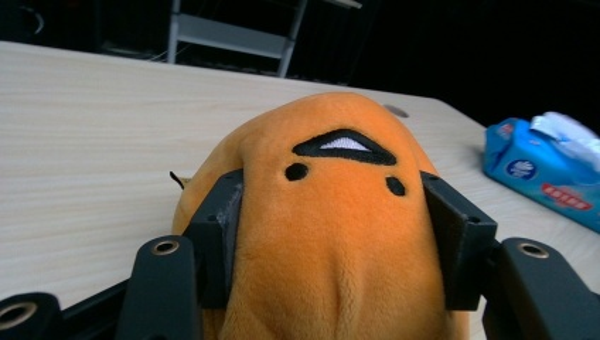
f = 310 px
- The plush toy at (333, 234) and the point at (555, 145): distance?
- 478 millimetres
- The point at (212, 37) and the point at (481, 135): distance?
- 1730 millimetres
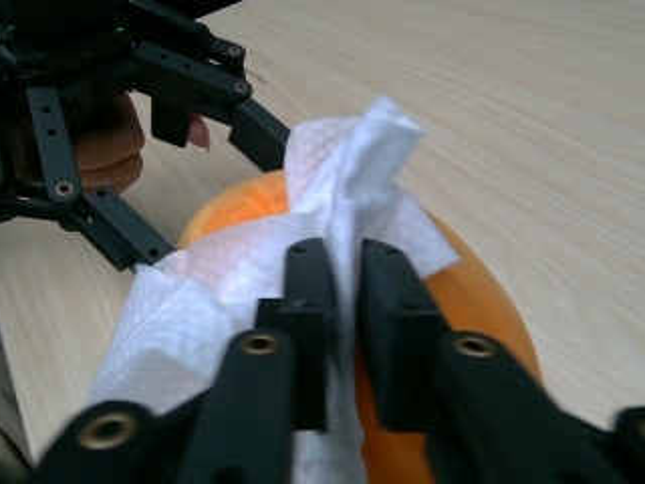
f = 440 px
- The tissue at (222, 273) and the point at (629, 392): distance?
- 188 millimetres
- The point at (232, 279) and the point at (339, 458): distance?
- 41 millimetres
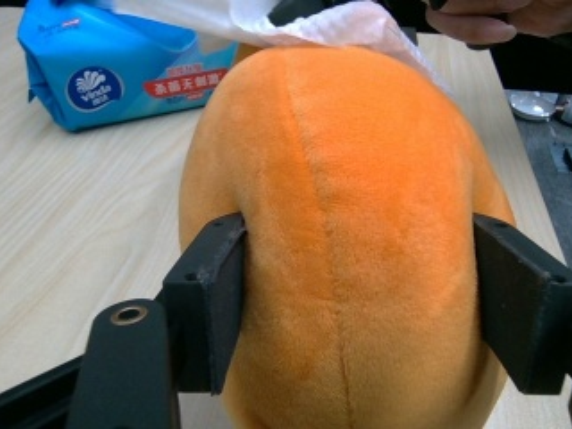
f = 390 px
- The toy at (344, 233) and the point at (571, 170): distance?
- 1453 millimetres
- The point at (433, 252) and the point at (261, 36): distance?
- 80 millimetres
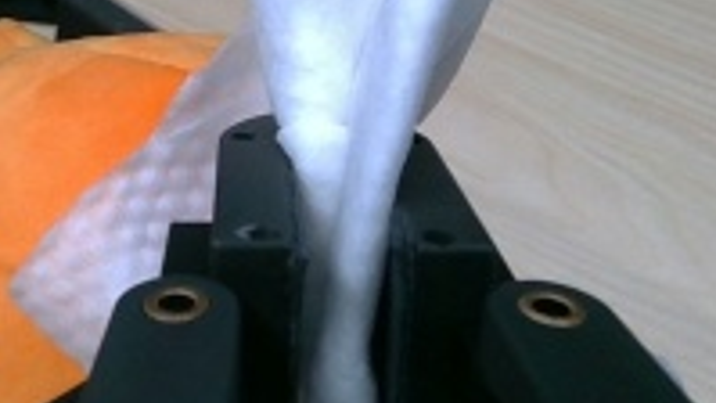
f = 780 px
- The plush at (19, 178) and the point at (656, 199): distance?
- 198 millimetres
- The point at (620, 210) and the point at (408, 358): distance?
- 187 millimetres
